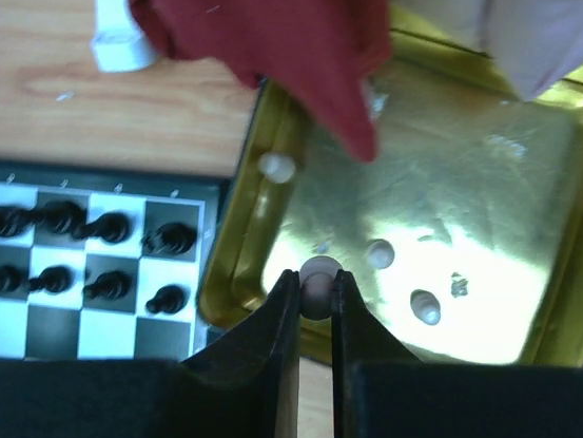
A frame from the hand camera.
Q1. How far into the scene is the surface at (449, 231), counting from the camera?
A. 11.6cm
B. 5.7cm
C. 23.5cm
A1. C

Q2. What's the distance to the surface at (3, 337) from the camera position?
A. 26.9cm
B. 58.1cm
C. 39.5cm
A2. A

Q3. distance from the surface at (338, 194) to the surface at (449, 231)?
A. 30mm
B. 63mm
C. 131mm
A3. B

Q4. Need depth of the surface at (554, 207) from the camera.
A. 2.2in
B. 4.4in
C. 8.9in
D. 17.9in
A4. C

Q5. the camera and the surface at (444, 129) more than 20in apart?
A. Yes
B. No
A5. B

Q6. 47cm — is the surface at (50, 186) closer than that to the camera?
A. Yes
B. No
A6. A

